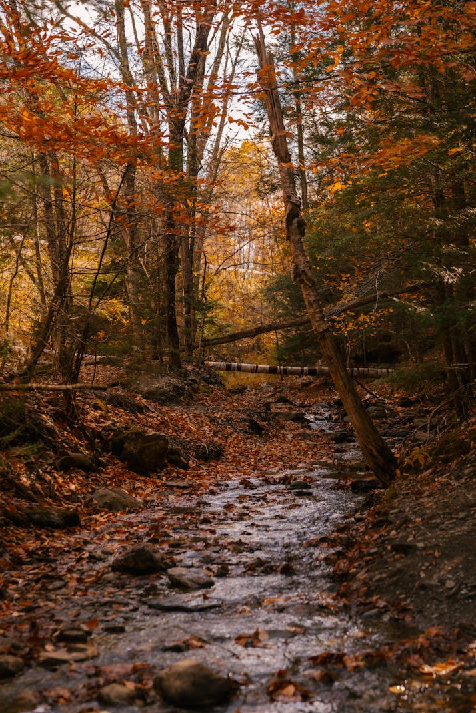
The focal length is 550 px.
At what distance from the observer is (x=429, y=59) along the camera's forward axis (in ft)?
22.8

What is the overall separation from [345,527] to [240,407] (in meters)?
9.68

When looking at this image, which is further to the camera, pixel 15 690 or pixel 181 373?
pixel 181 373

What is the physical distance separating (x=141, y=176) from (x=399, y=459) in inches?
338

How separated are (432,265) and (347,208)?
4537mm

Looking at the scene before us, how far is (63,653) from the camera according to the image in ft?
11.6

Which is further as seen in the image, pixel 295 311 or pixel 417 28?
pixel 295 311

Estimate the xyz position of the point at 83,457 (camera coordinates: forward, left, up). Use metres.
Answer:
(8.04, 2.25, -1.48)

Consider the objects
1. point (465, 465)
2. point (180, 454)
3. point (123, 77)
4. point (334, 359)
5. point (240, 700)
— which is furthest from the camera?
point (123, 77)

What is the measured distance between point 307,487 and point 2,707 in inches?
248

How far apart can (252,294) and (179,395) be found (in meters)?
22.7

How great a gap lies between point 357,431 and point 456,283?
417 centimetres

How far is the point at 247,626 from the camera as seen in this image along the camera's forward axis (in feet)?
13.3

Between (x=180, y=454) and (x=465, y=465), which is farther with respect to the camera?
(x=180, y=454)

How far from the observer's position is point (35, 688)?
312cm

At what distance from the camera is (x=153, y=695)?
3.08 metres

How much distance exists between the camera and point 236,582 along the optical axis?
4.98m

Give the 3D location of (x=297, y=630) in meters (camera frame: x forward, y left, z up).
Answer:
(3.95, -0.43, -1.97)

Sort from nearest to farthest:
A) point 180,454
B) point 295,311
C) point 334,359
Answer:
point 334,359, point 180,454, point 295,311

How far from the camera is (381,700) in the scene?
2947 mm

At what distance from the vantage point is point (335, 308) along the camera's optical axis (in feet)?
29.7

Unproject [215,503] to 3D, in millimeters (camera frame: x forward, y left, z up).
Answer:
(7957, 332, -2127)

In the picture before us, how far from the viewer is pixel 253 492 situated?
8.67 metres
